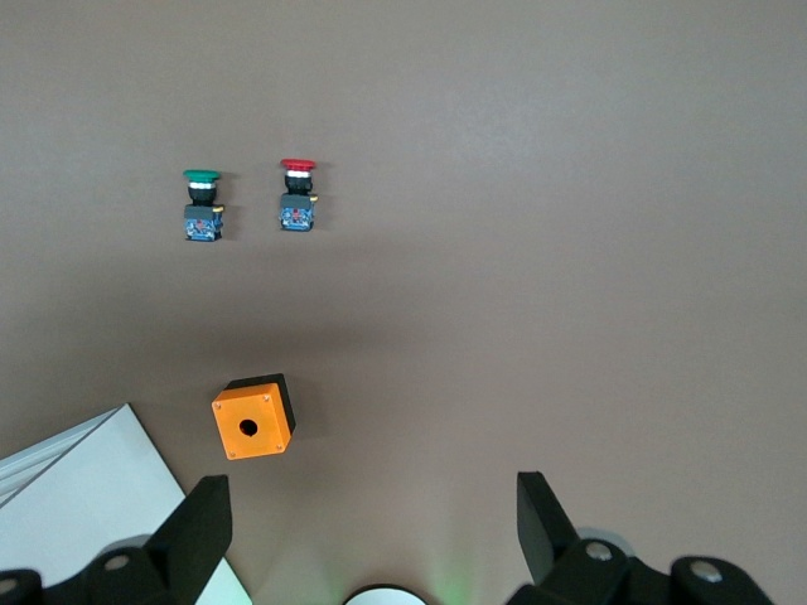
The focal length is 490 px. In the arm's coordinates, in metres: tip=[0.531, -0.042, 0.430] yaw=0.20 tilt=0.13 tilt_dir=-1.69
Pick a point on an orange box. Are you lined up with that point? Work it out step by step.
Orange box: at (254, 412)
Where the gripper would land: (408, 268)
Offset right in the picture ≈ -0.181 m
Offset up in the picture ≈ -0.159 m
Picture right, in the arm's axes = (cos(yaw), sin(yaw)) = (cos(0.20), sin(0.20)) = (0.980, 0.199)
Picture up, in the arm's axes = (-sin(yaw), cos(yaw)) = (-0.199, 0.980)
Move = offset right * picture right + offset up * picture up = -0.181 * (0.980, 0.199) + (-0.159) * (-0.199, 0.980) = (-0.146, -0.192) m
Goal = tip + move = (0.531, -0.042) + (-0.146, -0.192) = (0.385, -0.234) m
Length of the move = sqrt((-0.146)^2 + (-0.192)^2) = 0.241 m
Lined up (within 0.02 m)? 0.241 >= 0.02, so no
